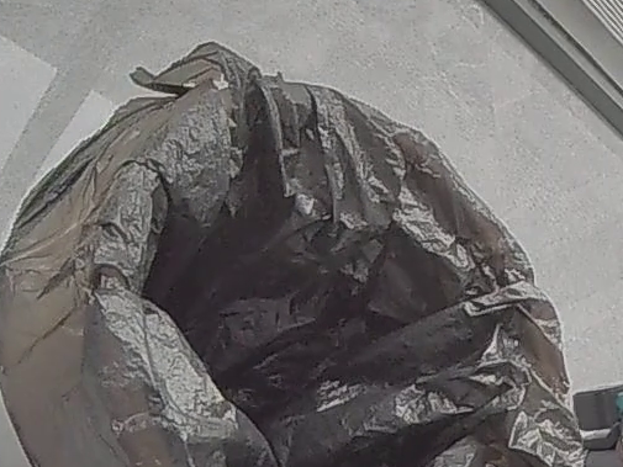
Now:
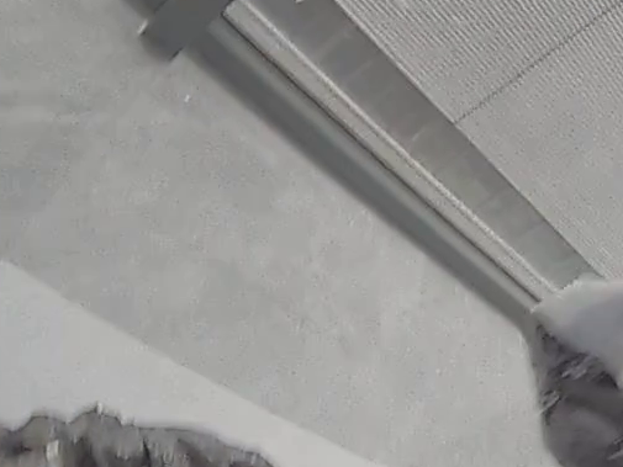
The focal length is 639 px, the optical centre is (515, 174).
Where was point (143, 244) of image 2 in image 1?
[263, 10]
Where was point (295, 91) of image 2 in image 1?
out of view
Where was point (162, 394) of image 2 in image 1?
hidden
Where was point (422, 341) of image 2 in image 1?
[526, 140]
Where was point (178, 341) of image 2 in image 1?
hidden
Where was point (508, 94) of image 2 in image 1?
out of view
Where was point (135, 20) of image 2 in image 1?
out of view
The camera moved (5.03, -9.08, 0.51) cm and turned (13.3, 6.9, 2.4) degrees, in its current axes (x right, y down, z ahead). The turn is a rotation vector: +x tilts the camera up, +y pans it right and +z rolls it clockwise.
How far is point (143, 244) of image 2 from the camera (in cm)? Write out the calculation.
Same point in image 1: (263, 10)
Lens distortion: too large to triangulate
Depth ≈ 64.0 cm
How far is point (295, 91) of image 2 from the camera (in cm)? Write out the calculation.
Same point in image 1: out of view, so can't triangulate
Depth ≈ 109.5 cm
